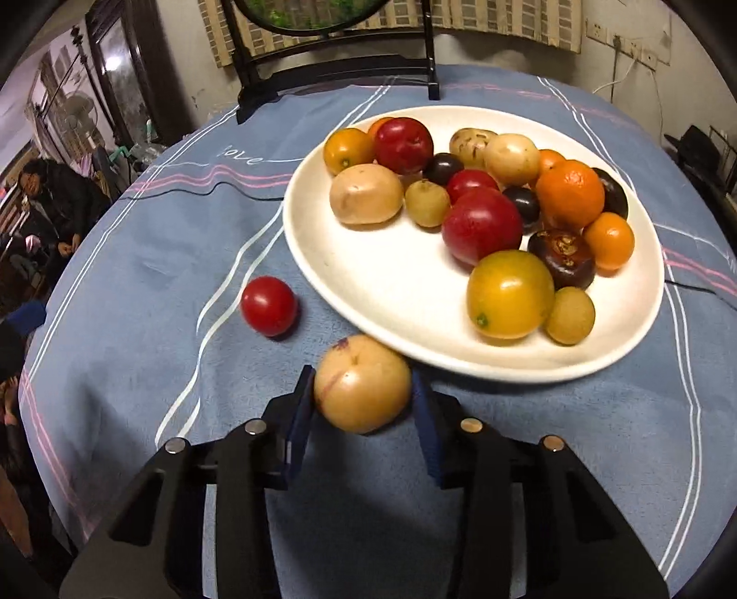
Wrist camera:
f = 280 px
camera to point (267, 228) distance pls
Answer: 0.200 meters
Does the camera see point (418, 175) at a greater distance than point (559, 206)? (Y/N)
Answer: Y
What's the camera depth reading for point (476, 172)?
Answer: 0.149 meters
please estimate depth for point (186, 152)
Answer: 0.346 meters
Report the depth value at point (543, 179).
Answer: 0.128 meters
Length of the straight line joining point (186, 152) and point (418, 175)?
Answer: 0.399 meters
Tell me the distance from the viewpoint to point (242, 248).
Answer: 0.183 meters
